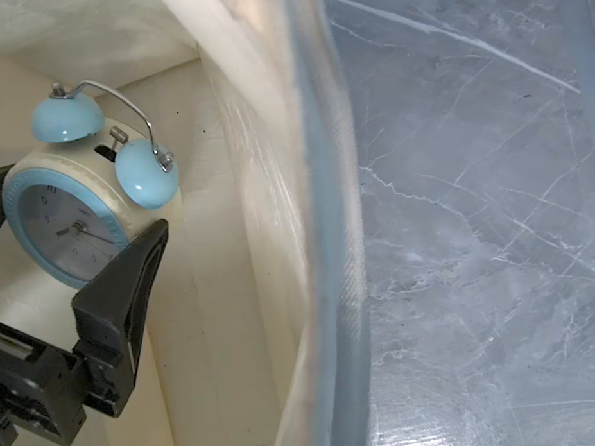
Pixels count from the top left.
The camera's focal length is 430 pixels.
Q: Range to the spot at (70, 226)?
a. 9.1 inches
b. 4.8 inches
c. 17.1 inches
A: a
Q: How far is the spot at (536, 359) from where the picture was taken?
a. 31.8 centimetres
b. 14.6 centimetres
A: a
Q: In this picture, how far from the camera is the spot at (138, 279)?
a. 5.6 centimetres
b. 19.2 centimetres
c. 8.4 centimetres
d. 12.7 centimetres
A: b
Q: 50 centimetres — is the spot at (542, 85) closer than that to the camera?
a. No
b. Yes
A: b
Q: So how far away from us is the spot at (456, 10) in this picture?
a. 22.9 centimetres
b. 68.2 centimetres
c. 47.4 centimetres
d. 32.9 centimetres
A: d
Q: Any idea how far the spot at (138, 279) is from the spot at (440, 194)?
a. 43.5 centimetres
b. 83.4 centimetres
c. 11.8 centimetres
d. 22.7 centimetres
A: d
